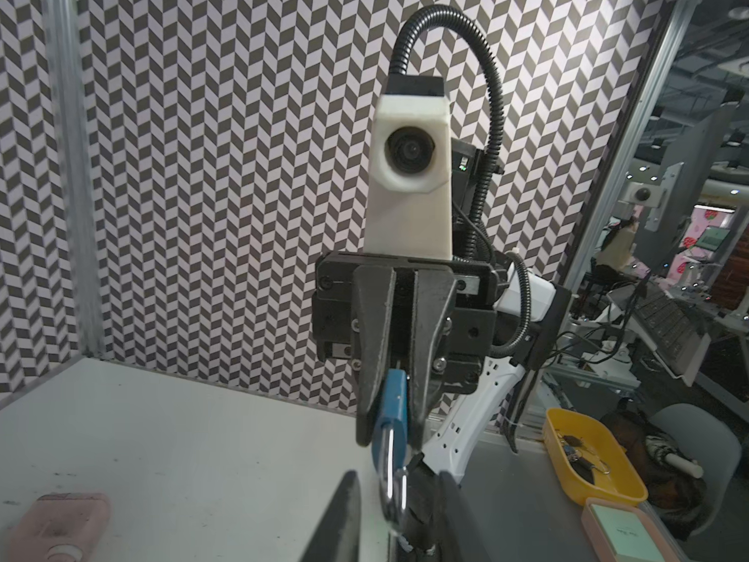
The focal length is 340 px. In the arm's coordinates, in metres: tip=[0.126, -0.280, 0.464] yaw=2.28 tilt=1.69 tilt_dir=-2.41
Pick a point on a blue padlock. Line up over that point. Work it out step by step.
Blue padlock: pixel (393, 404)
Where the gripper would land: (390, 493)
Offset right in the picture ≈ -0.001 m
Offset up in the picture ≈ 0.021 m
Picture right, in the arm's axes = (cos(yaw), sin(yaw)) = (cos(2.28), sin(2.28)) = (-0.651, 0.759)
Picture up, in the arm's axes = (-sin(yaw), cos(yaw)) = (-0.759, -0.651)
Move = offset right · picture right + offset up · picture up = -0.001 · (-0.651, 0.759) + 0.021 · (-0.759, -0.651) = (-0.015, -0.014) m
New position = tip + move = (0.126, -0.280) + (-0.015, -0.014) = (0.111, -0.294) m
Length of the move = √((-0.015)² + (-0.014)²) = 0.021 m
Lined up before moving (within 0.02 m)? 0.021 ≥ 0.02, so no
